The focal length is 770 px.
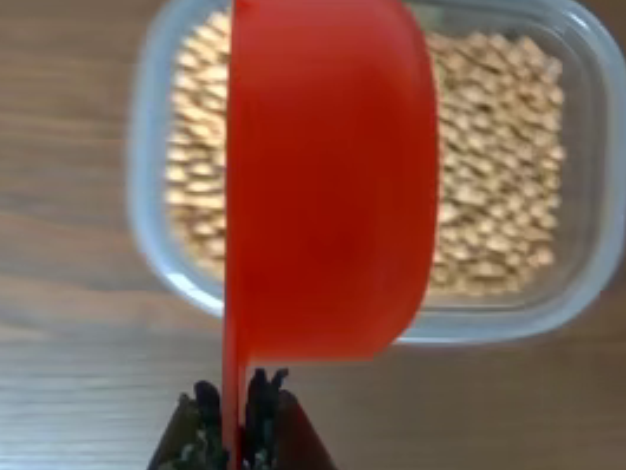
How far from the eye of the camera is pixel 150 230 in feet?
0.776

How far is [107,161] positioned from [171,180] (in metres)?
0.067

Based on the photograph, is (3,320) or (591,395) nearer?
(3,320)

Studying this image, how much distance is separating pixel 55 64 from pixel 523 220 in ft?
0.614

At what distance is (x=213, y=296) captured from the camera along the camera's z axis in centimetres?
24.2

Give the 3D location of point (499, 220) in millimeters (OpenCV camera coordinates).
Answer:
(64, -5, 280)

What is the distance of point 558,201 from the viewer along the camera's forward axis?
0.921 ft

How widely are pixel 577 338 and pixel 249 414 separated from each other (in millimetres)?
283

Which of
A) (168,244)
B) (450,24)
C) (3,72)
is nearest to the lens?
(168,244)

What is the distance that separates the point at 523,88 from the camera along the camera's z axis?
10.99 inches

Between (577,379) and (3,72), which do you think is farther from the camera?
(577,379)

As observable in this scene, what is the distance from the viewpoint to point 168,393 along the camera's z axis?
1.022 feet

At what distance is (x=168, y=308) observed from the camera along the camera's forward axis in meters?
0.309

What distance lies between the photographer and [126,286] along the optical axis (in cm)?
30.5

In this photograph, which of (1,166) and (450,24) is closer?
(450,24)

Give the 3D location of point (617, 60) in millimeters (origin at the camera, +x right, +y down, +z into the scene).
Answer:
(98, -57, 260)

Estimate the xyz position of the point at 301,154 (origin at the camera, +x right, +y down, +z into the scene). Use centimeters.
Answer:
(-0.2, -0.9, 9.0)

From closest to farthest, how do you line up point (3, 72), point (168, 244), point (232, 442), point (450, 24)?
point (232, 442)
point (168, 244)
point (450, 24)
point (3, 72)

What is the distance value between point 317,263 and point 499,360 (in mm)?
262

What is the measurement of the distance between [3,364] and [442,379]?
0.180 m

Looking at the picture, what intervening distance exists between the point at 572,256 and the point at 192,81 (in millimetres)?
140

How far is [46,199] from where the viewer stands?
29.7 cm

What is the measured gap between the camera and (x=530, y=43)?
0.894 ft
